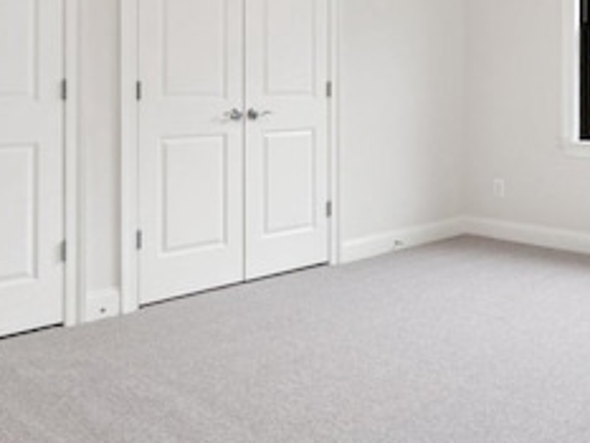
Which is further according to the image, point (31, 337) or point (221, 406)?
point (31, 337)

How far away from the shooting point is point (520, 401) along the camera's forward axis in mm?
2821

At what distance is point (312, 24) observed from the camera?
15.7 ft

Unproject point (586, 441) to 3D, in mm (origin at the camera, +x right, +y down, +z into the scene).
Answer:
(953, 715, 2474)

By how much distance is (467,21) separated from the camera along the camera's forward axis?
564 centimetres

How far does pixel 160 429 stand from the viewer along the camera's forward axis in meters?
2.85

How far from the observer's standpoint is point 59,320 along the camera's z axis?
13.3 ft

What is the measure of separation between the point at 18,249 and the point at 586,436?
8.75 feet

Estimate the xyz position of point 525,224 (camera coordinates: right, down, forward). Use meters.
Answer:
(1.69, 0.03, 5.46)

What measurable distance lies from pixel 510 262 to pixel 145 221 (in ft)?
7.40

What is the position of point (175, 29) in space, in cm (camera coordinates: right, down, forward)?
(-61, -104, 421)

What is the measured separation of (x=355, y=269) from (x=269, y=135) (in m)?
1.01

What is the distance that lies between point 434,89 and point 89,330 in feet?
9.48

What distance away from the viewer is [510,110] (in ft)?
17.9

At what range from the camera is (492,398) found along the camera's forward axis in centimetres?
286

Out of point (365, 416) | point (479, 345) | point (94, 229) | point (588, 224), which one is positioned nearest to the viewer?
point (365, 416)

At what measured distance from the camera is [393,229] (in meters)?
5.45

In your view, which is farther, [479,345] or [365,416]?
[479,345]

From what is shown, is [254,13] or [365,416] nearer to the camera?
[365,416]

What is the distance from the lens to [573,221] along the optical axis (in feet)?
16.8

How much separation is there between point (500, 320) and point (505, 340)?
0.30 metres

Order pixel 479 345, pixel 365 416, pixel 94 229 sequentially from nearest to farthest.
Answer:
1. pixel 365 416
2. pixel 479 345
3. pixel 94 229

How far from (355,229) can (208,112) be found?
54.1 inches
